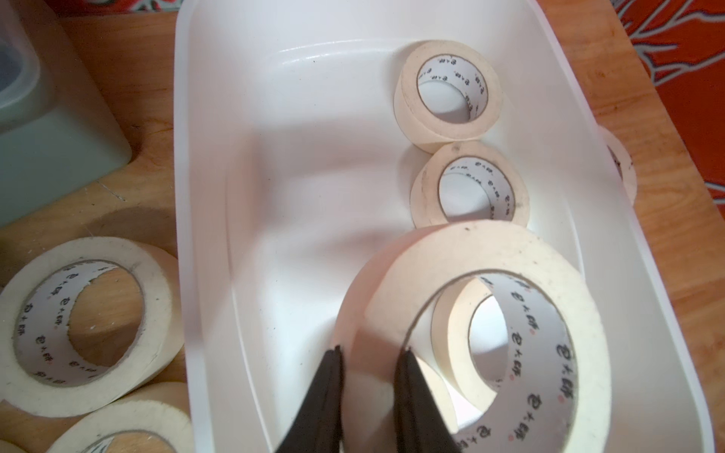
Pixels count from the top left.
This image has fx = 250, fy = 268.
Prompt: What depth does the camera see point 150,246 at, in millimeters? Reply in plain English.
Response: Point 150,246 appears at a camera distance of 211 mm.

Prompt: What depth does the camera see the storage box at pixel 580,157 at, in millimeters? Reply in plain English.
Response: The storage box at pixel 580,157 appears at a camera distance of 237 mm.

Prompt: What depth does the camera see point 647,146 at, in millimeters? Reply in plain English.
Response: Point 647,146 appears at a camera distance of 346 mm.

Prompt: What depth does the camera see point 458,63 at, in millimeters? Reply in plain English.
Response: Point 458,63 appears at a camera distance of 291 mm.

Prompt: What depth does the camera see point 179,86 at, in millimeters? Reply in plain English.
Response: Point 179,86 appears at a camera distance of 169 mm.

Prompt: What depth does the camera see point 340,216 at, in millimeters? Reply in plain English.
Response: Point 340,216 appears at a camera distance of 260 mm.

